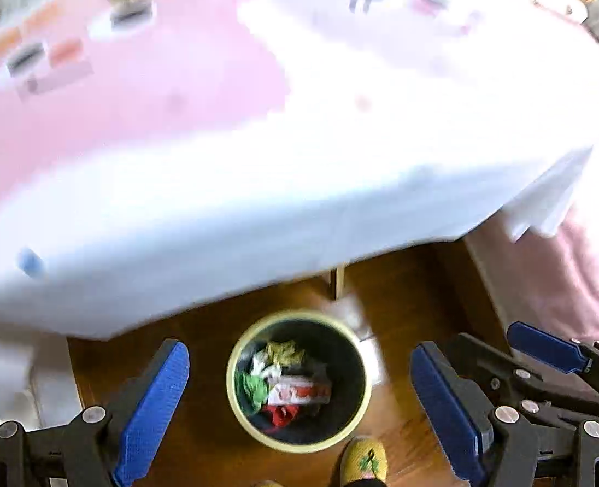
Q: Straight-line distance, pixel (x=260, y=392) to pixel (x=11, y=206)?
A. 122 centimeters B. 31 centimeters C. 16 centimeters D. 61 centimeters
A: D
Q: What is the Euclidean distance between pixel (x=257, y=153) and pixel (x=32, y=91)?
A. 32 centimeters B. 20 centimeters
A: B
Q: Would you say pixel (x=32, y=91) is behind pixel (x=260, y=392), depth-wise, from the camera's view?
A. Yes B. No
A: B
Q: Distance from camera to pixel (x=253, y=30) minus distance to pixel (x=257, y=153): what is it?
A. 5 centimeters B. 10 centimeters
A: A
Q: Along the viewing direction, how far away is pixel (x=344, y=470)?
A. 98 centimeters B. 229 centimeters C. 64 centimeters D. 150 centimeters
A: C
